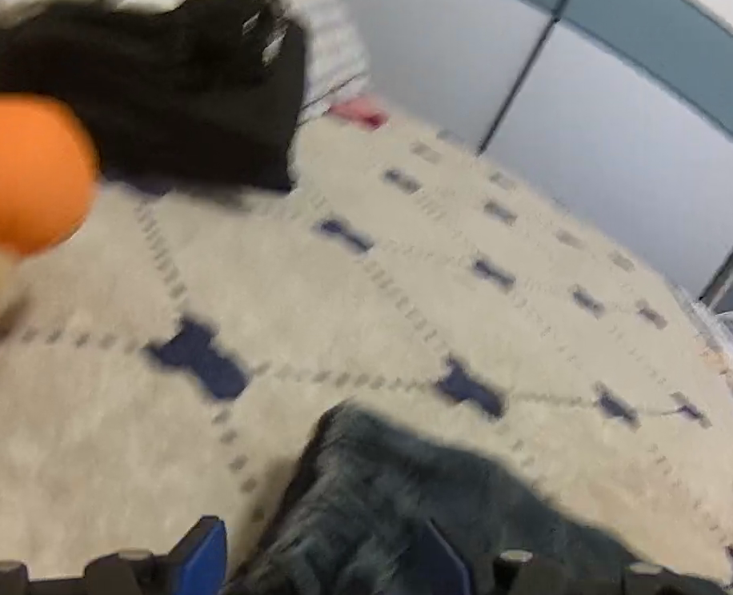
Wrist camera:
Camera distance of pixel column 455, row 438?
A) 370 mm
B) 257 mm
A)
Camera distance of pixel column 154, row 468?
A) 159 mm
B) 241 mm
B)
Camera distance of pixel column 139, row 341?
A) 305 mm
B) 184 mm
A)
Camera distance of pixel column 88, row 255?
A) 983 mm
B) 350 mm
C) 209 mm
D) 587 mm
B)
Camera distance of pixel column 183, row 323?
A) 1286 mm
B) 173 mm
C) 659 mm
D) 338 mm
D)
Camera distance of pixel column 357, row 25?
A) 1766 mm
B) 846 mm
A)
